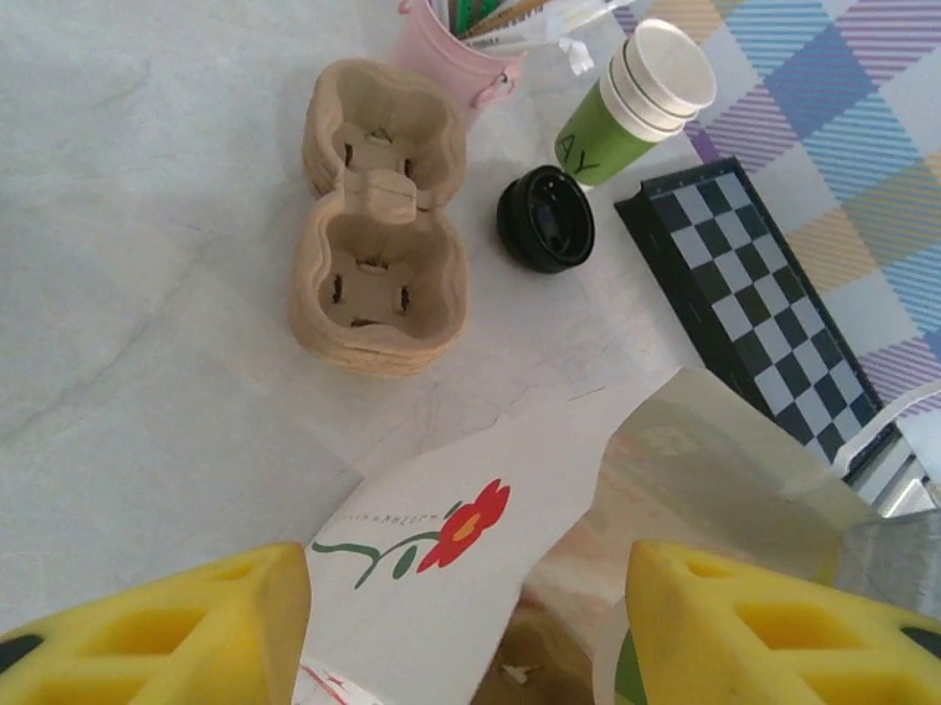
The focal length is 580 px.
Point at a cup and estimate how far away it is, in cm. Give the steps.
Pixel: (478, 80)
Edges: (400, 36), (505, 98)
Apparent size = √((505 - 400)² + (98 - 36)²) = 122 px
Real size ≈ 9.4 cm
Distance = focal length · real size / apparent size = 580 · 9.4 / 122 = 44.7 cm
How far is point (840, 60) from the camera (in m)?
0.624
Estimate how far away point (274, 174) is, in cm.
43.3
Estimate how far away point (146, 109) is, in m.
0.405
